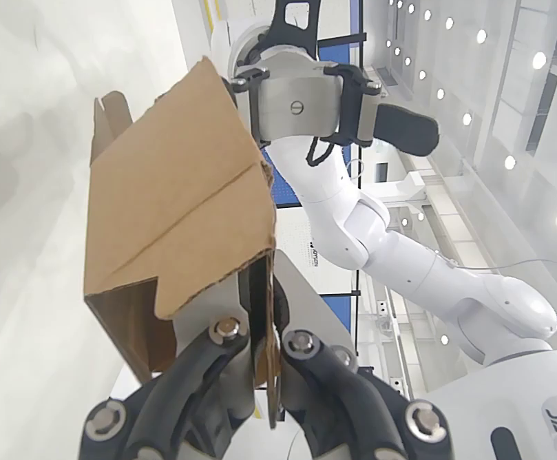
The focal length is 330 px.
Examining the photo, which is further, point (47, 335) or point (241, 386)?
point (47, 335)

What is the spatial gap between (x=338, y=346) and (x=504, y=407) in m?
0.370

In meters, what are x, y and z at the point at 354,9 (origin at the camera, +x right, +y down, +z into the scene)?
(0.578, -1.677, 2.597)

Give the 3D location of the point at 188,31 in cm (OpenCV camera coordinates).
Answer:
(-59.0, -130.0, 219.7)

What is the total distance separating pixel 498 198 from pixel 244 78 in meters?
6.294

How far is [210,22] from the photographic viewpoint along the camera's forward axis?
262.3cm

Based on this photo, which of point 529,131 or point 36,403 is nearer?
point 36,403

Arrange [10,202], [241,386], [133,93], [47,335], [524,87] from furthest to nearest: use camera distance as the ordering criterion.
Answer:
[524,87], [133,93], [47,335], [10,202], [241,386]

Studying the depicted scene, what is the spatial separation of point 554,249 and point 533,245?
0.348m

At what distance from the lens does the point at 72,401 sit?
0.271 metres

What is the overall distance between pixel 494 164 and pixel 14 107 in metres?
6.438

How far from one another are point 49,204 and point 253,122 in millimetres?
189

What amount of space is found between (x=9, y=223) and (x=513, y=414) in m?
0.492

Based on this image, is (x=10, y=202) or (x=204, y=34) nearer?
(x=10, y=202)

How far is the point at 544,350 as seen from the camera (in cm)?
43.5

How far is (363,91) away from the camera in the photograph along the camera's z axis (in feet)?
0.660

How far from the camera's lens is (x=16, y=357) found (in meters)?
0.222

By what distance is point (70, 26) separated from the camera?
30.4 cm

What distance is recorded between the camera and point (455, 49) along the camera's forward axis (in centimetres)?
598.0

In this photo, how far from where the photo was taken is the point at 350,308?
4.224 meters

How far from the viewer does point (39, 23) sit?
0.875ft

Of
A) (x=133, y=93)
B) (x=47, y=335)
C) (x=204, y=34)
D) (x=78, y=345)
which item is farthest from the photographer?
(x=204, y=34)

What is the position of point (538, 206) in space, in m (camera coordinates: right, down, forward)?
(3.654, -0.340, 4.635)
